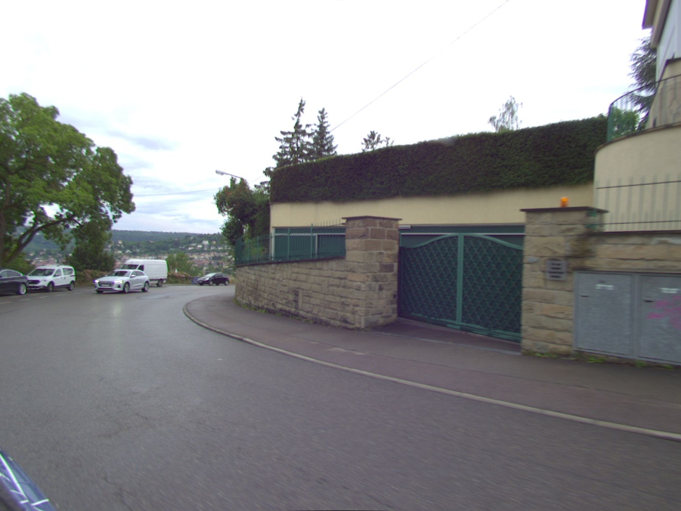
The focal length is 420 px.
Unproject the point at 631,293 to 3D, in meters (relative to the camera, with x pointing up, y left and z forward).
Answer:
(-0.53, -4.25, 6.18)

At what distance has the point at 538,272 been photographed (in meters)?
7.03

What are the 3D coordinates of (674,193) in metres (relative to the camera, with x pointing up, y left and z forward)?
(1.17, -6.47, 8.17)

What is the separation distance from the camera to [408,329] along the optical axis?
10.8 metres

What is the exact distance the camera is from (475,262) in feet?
29.8

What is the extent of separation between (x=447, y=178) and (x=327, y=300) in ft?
18.1

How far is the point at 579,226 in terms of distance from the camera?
6.59 m

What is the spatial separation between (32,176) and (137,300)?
11.3 metres

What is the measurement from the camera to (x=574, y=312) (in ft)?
21.8

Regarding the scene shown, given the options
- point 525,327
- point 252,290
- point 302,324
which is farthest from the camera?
point 252,290

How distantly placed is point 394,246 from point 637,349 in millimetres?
5648

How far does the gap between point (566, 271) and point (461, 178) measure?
690 centimetres

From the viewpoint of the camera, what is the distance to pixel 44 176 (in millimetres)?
30990

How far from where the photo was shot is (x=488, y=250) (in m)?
8.81

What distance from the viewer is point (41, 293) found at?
2783cm

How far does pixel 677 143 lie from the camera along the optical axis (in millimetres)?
8128

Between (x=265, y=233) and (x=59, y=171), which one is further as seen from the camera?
(x=59, y=171)

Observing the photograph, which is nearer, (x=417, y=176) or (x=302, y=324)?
(x=302, y=324)

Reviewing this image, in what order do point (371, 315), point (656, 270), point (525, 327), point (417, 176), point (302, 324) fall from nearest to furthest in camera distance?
point (656, 270), point (525, 327), point (371, 315), point (302, 324), point (417, 176)

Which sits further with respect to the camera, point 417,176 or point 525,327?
point 417,176

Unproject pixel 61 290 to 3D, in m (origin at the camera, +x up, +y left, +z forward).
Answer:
(-2.39, 19.56, 29.84)

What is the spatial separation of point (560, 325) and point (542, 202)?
6126mm

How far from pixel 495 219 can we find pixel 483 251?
4256mm
